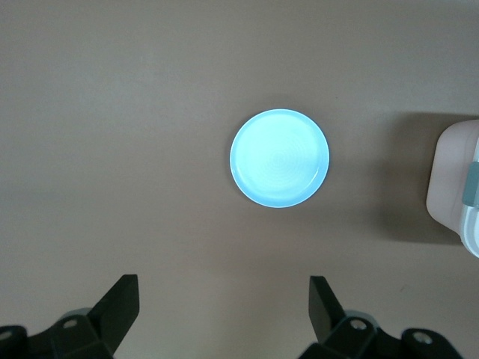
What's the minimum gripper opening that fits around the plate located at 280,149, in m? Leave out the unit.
0.186
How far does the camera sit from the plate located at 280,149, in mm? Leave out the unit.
553
